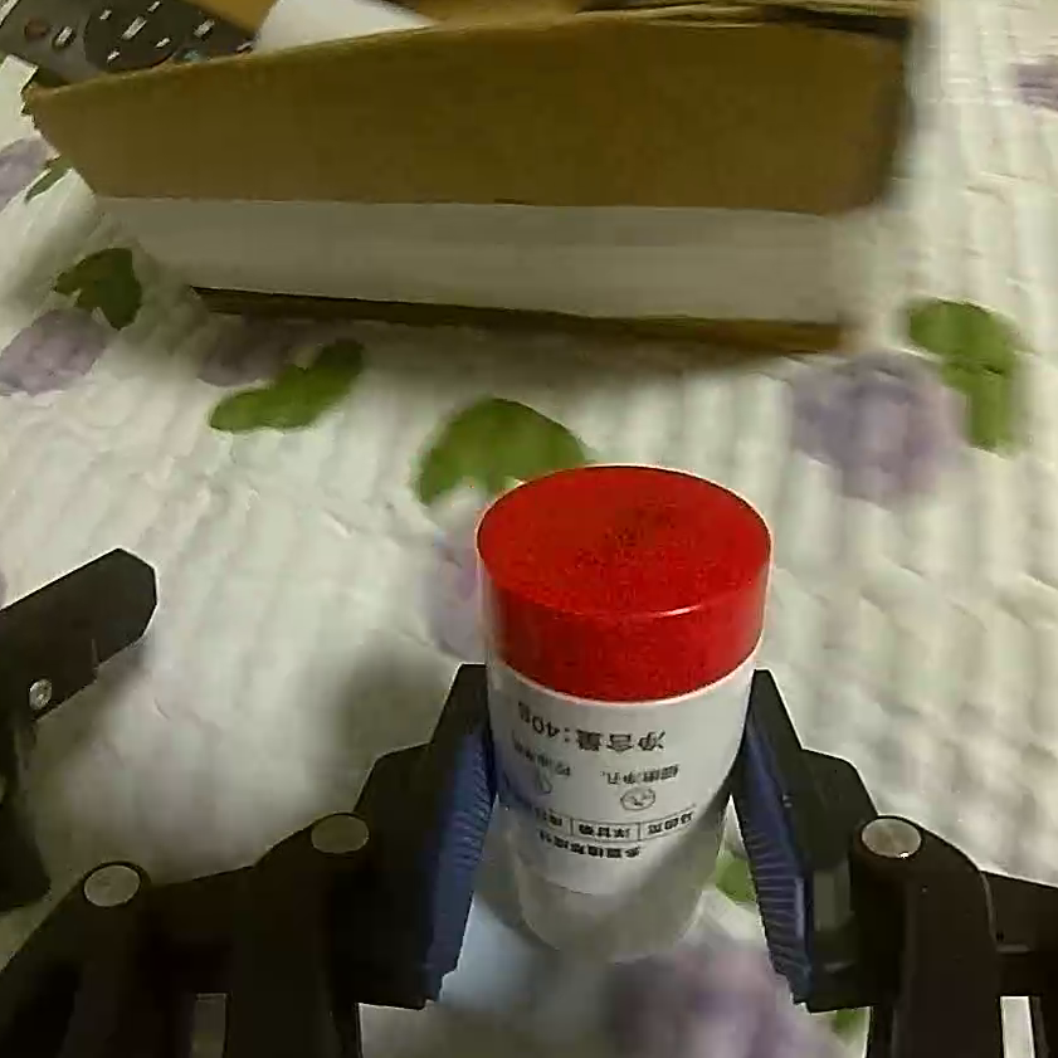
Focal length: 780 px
measured depth of the white bottle = 8.9 cm
proximity winner the red cap vs the bed quilt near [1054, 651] = the red cap
distance from the box near [490, 146] to the bed quilt = 15.2 cm
the white bottle width, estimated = 3.2 cm
